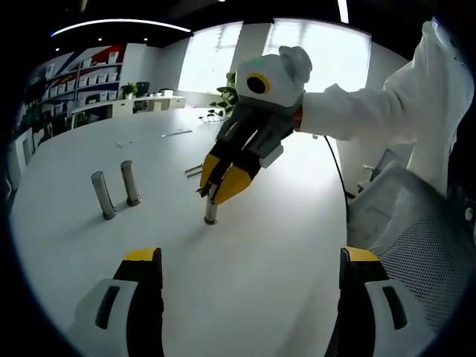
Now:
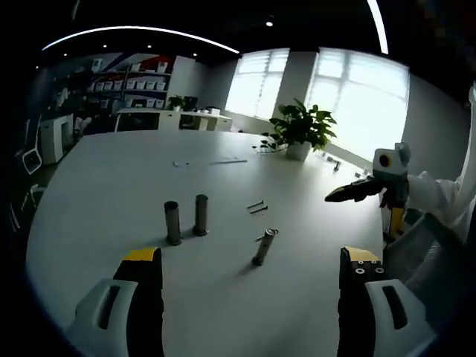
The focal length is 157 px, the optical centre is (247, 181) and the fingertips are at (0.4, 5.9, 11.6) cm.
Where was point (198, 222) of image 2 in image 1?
[128, 190]
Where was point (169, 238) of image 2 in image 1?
[104, 213]
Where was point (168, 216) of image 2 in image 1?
[96, 187]
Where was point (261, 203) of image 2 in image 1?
[200, 166]
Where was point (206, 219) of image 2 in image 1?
[134, 185]
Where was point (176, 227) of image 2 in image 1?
[106, 198]
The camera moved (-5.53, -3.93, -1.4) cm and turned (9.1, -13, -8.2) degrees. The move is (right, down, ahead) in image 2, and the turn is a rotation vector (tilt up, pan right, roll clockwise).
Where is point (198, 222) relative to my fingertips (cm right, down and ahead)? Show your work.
In image 1: (128, 190)
Lens distortion: too large to triangulate
Estimated depth ≈ 22.3 cm
Right of the camera ≈ -7.3 cm
Down from the camera ≈ 6.1 cm
From the fingertips = (right, down, depth) - fingertips = (-7.3, 6.1, 22.3) - (0.4, 5.9, 11.6) = (-7.7, 0.2, 10.7) cm
Is that point where the fingertips would close? no
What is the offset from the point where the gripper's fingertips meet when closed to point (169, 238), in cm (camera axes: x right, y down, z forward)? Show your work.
In image 1: (104, 213)
Lens distortion: too large to triangulate
Estimated depth ≈ 19.6 cm
Right of the camera ≈ -11.2 cm
Down from the camera ≈ 8.2 cm
From the fingertips = (right, down, depth) - fingertips = (-11.2, 8.2, 19.6) - (0.4, 5.9, 11.6) = (-11.6, 2.3, 8.0) cm
Is that point where the fingertips would close? no
